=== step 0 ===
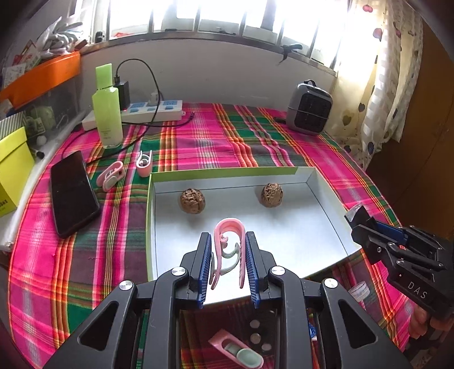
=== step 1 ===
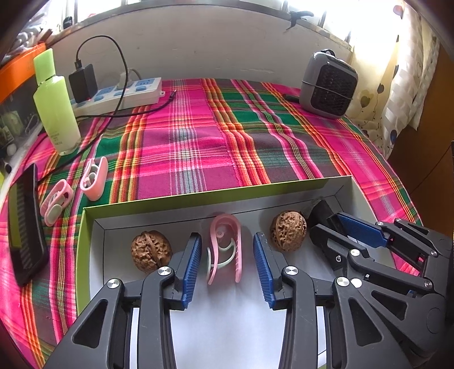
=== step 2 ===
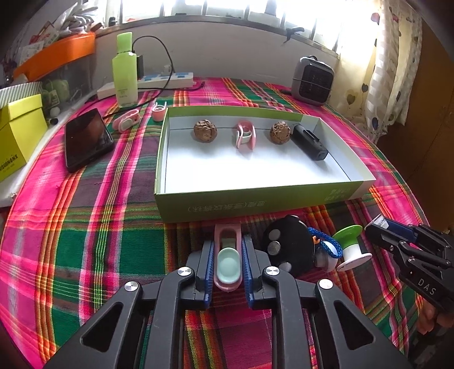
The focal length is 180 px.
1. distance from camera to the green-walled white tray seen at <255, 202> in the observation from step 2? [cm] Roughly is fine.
13 cm
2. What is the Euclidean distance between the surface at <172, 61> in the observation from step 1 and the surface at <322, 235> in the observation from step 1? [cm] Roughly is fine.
47 cm
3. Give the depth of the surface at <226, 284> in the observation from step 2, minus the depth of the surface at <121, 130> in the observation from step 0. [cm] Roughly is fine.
-17 cm
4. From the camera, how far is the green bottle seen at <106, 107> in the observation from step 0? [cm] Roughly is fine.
21 cm
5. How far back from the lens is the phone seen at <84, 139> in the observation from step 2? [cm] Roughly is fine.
18 cm
